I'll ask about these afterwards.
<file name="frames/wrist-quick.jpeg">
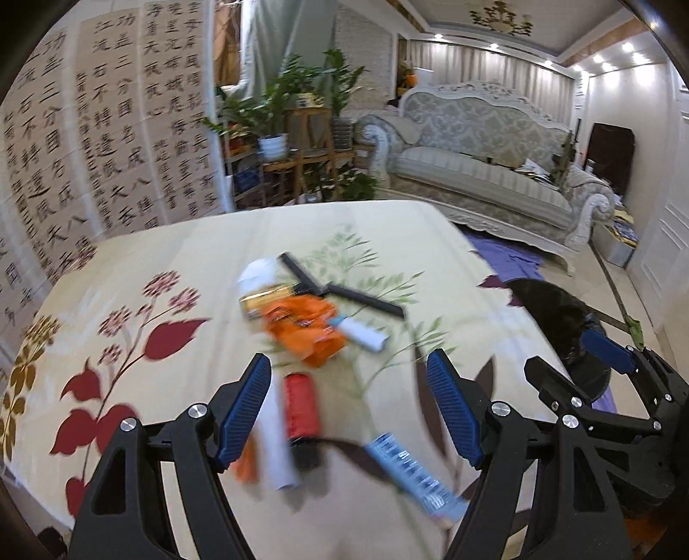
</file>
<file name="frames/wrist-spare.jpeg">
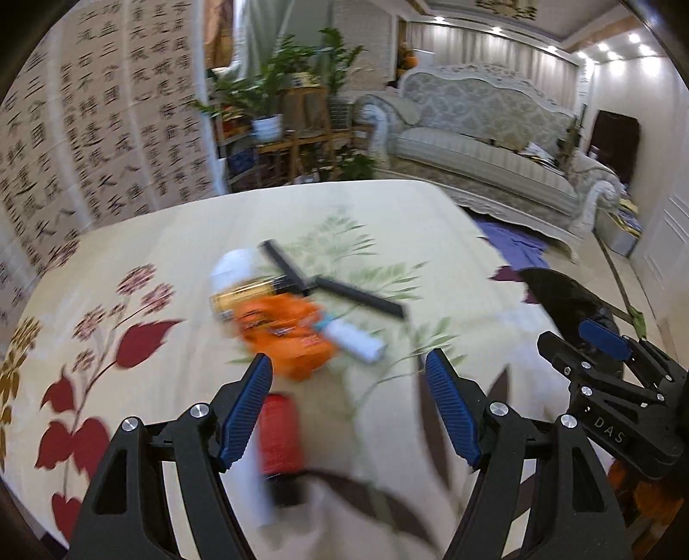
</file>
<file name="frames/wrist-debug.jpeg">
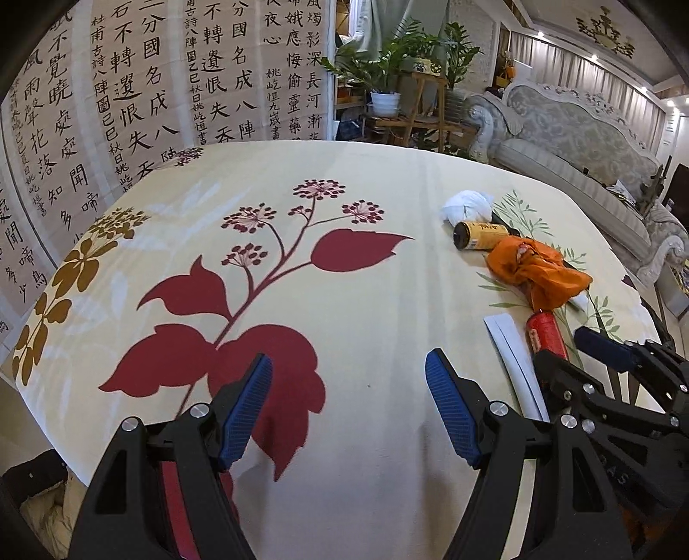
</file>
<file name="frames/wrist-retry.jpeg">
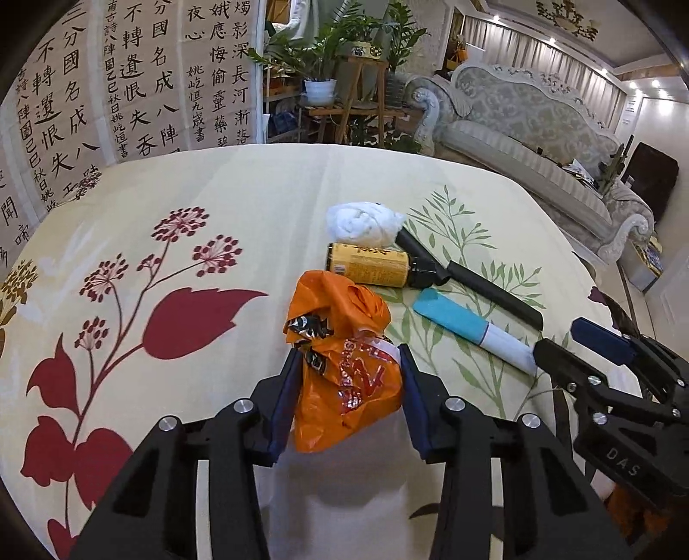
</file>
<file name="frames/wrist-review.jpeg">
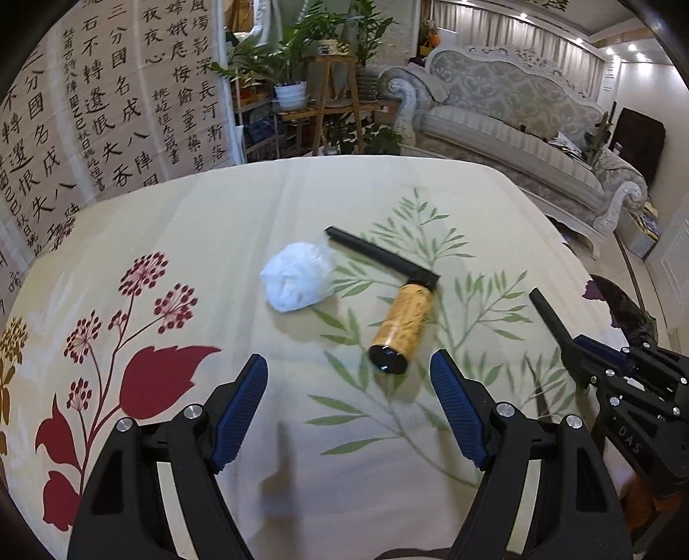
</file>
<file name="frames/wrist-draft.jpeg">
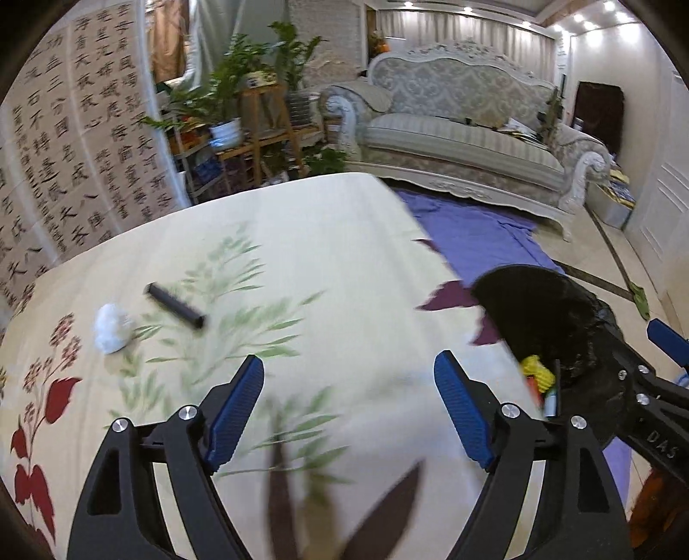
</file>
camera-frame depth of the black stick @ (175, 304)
18.9 centimeters
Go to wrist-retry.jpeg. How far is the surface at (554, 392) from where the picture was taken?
13.0 centimeters
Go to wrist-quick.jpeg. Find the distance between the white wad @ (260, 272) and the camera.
26.1 centimeters
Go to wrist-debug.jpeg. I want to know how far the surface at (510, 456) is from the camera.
5.1 centimeters
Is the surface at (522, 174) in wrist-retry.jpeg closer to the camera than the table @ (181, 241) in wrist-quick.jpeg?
no
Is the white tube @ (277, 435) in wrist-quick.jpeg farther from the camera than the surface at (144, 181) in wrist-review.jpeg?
no
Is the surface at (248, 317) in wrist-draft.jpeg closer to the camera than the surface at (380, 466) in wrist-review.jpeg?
no
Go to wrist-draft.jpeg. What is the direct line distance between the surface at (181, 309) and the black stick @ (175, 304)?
1.1 centimeters
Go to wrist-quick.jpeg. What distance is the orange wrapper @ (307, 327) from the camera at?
19.3 centimeters
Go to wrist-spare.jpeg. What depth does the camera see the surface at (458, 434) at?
7.4 centimeters
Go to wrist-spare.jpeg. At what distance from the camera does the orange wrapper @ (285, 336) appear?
15.4 centimeters
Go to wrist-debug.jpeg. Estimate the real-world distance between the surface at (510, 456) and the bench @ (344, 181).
29.9 centimeters
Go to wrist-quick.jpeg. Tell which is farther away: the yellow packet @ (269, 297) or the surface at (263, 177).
the surface at (263, 177)
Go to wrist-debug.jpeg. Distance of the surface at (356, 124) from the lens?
136.1 centimeters
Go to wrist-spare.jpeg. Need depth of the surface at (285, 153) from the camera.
135.8 centimeters
